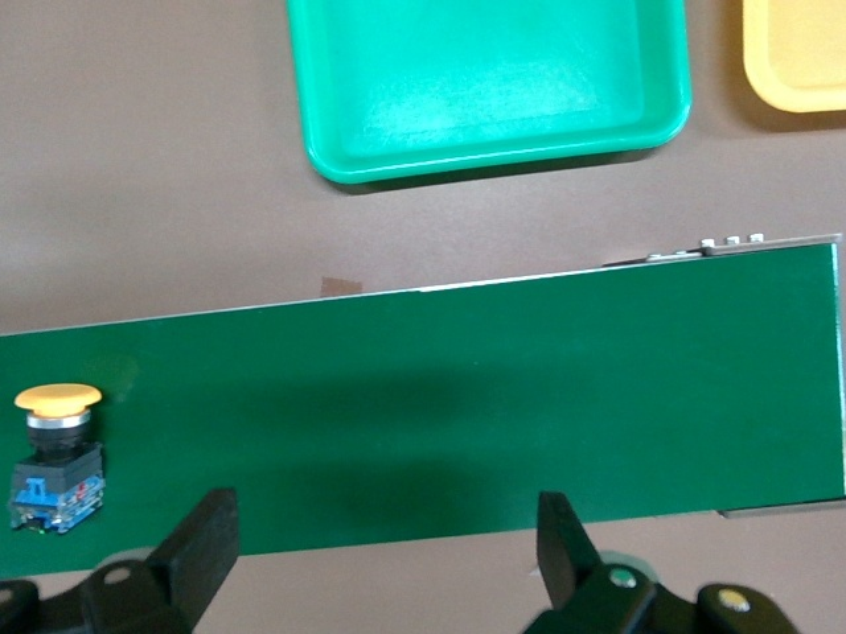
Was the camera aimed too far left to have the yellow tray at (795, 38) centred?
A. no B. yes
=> B
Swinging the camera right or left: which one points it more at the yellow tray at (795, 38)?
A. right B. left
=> A
